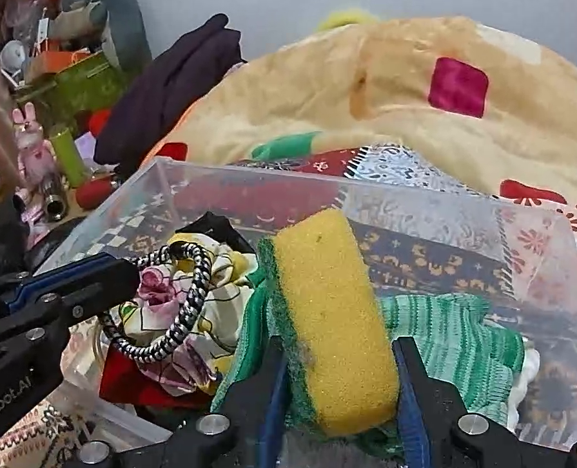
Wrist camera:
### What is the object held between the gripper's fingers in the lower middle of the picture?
A yellow and green sponge

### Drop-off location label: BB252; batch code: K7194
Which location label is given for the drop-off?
BB252

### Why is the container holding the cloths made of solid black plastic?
It isn't; it's clear plastic.

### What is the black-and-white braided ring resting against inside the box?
A crumpled floral cloth

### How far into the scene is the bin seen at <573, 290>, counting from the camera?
138 mm

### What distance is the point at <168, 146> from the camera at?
630 mm

